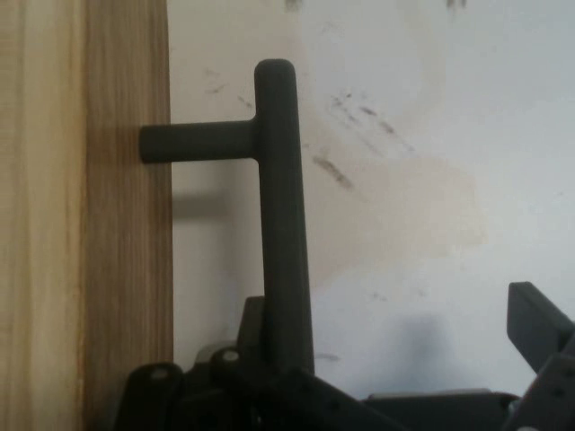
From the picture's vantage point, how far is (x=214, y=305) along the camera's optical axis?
247mm

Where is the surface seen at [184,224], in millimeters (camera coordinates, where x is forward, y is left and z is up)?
(253, 48, -4)

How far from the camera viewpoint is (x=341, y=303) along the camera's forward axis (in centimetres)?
24.8

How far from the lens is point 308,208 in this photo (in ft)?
0.838

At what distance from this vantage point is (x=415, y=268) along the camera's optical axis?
9.85 inches

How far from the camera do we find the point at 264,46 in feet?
0.885

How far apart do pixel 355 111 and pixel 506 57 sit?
3.12 inches

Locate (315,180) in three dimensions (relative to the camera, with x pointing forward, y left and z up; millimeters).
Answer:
(258, -13, 16)

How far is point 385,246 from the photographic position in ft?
0.827

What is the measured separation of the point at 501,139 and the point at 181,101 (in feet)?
0.508

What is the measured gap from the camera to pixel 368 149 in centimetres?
26.1

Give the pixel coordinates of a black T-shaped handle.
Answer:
(283, 216)

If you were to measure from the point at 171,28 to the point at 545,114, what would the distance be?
0.186 metres

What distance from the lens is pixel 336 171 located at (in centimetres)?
25.9

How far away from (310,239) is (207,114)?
0.257ft
